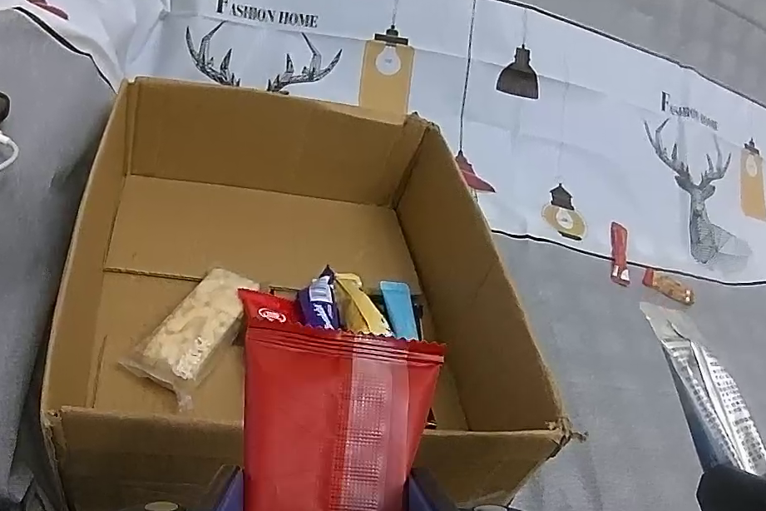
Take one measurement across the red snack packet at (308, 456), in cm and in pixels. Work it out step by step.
Real span ≈ 4.1 cm
Edges: (243, 451), (411, 466)
Span in the image = sqrt((411 - 243)^2 + (466 - 451)^2) = 169 px
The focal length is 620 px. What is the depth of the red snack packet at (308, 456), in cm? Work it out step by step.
Distance from the camera = focal length * real span / span in the image = 620 * 4.1 / 169 = 15.0 cm
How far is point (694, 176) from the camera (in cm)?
75.1
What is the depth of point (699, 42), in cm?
73.1
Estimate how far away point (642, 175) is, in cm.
74.0
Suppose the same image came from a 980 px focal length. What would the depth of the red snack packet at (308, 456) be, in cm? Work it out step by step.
Distance from the camera = focal length * real span / span in the image = 980 * 4.1 / 169 = 23.8 cm
